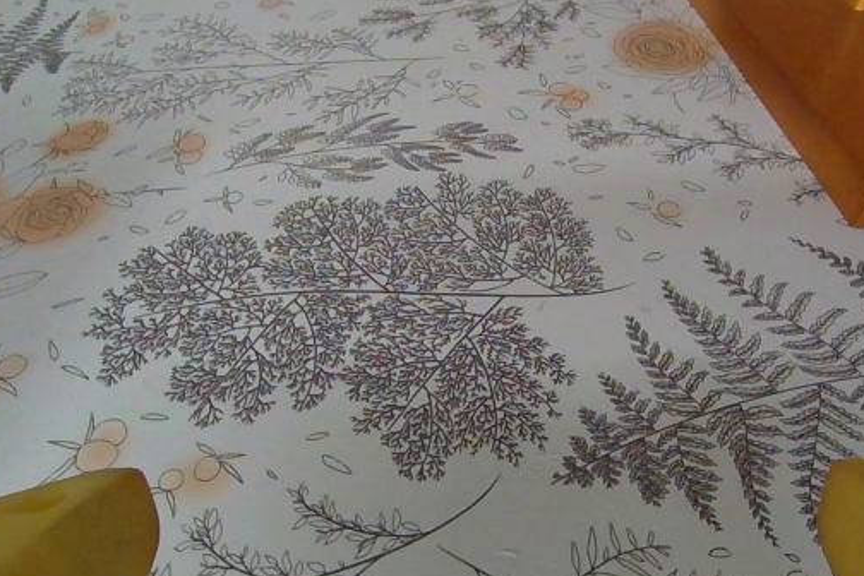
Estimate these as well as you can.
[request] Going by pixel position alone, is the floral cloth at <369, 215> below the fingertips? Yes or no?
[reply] no
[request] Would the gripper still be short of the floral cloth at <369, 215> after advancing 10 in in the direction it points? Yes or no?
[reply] no
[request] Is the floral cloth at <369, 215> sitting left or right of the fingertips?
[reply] left
